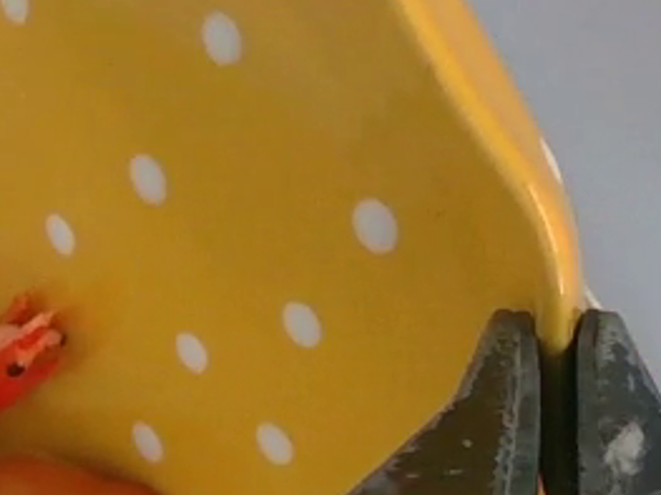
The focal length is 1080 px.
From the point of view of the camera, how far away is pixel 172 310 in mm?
202

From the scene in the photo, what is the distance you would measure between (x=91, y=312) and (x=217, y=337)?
33 millimetres

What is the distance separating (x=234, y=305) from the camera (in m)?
0.190

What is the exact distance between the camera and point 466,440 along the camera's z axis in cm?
9.7

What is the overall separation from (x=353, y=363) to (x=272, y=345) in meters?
0.018

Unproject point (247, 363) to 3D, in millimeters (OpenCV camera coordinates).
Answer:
(-13, 20, 192)

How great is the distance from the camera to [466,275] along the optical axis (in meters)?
0.154

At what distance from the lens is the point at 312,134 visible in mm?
168

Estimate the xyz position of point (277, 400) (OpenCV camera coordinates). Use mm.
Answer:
(-8, 26, 189)

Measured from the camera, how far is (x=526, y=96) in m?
0.412

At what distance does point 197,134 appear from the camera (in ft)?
0.610

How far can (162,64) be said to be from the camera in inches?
7.33

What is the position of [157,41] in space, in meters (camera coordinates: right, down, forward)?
(-0.027, -0.034, 0.186)

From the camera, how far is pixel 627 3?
34.3 centimetres

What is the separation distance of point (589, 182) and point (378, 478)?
1.109 feet
